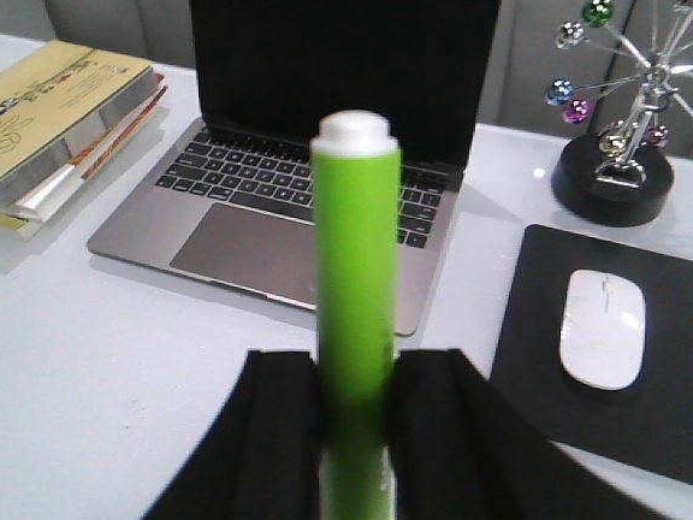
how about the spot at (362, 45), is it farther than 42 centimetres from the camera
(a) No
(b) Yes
b
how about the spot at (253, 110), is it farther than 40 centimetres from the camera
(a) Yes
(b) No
a
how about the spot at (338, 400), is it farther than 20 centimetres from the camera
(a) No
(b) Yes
a
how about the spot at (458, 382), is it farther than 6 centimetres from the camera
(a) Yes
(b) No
a
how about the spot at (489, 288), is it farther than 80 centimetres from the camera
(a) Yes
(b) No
b
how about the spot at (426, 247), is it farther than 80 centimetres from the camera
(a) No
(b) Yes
a
